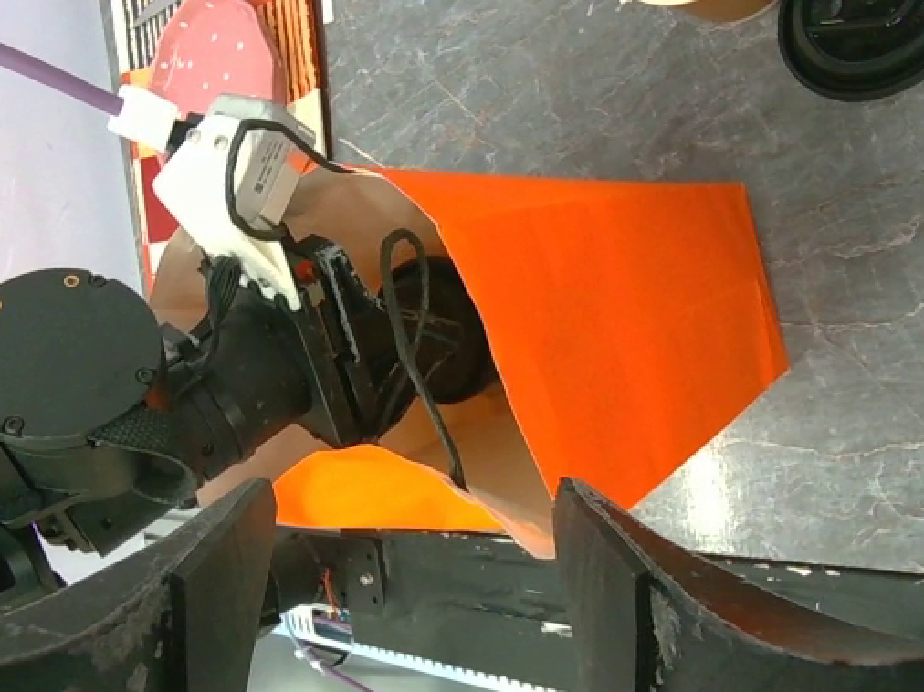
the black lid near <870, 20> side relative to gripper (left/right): right
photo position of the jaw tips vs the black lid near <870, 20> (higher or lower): lower
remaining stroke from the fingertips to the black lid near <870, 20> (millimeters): 284
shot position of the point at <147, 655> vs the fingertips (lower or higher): lower
